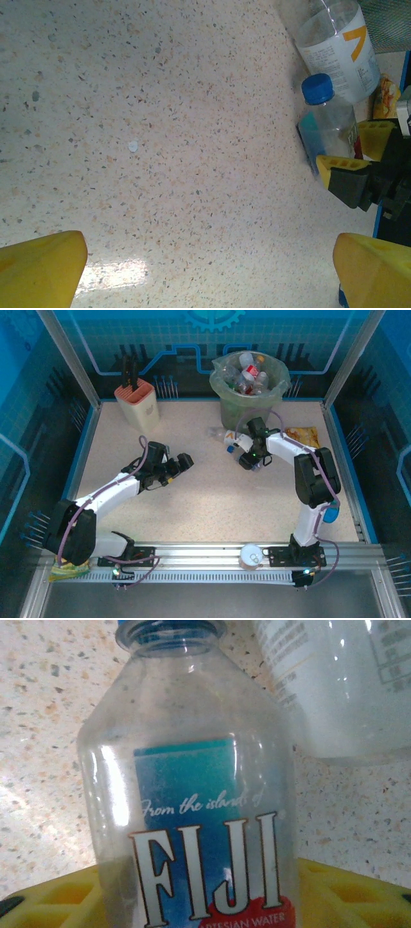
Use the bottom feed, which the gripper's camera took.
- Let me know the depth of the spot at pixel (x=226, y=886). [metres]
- ~0.062 metres
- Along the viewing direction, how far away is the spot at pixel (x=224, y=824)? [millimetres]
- ~61 millimetres
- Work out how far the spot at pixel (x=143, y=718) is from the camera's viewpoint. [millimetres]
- ~61 millimetres
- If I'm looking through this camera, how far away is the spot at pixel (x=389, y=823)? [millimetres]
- ~124 millimetres
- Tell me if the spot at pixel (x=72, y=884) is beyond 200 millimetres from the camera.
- nope
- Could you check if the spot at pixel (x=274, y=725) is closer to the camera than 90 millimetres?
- yep
